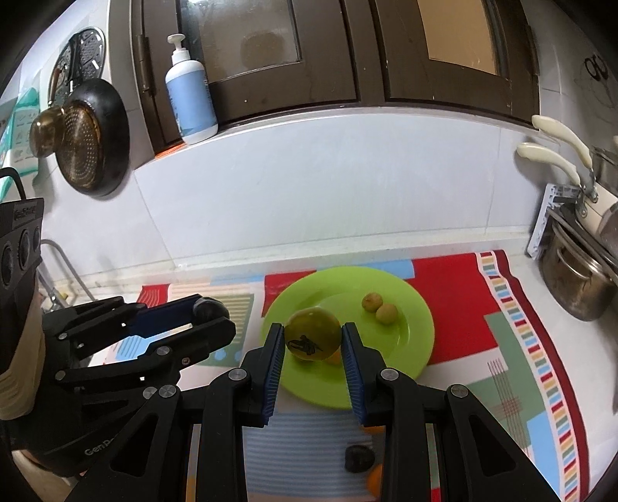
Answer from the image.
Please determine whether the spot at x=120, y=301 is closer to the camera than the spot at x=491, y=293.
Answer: Yes
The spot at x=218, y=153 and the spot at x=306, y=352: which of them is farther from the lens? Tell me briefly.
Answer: I think the spot at x=218, y=153.
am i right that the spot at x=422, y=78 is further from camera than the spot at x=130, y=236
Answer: No
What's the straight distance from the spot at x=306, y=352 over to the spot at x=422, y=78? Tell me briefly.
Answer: roughly 40.0 cm
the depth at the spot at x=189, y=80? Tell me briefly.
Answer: 21.6 cm.
